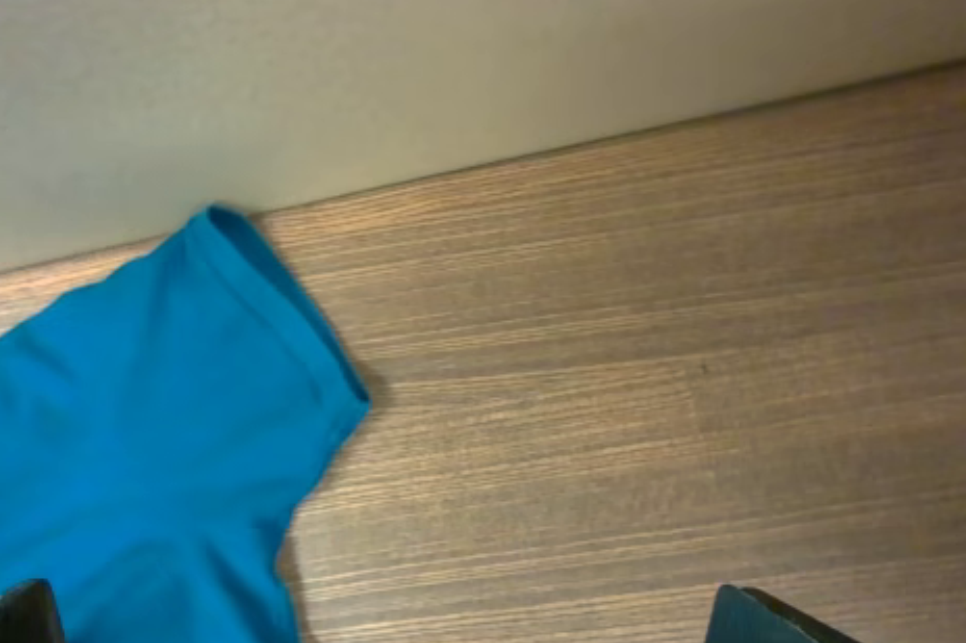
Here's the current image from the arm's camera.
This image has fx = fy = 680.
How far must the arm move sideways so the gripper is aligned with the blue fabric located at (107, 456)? Looks like 0.17 m left.
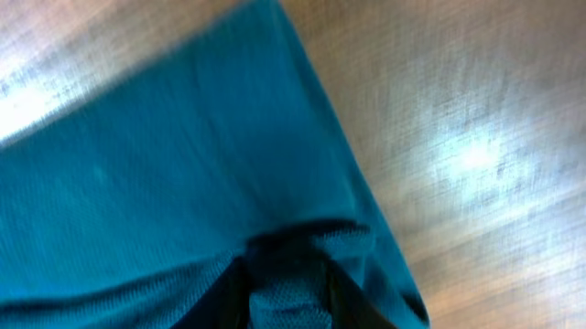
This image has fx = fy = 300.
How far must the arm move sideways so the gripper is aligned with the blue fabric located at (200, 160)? Looks like 0.03 m left.
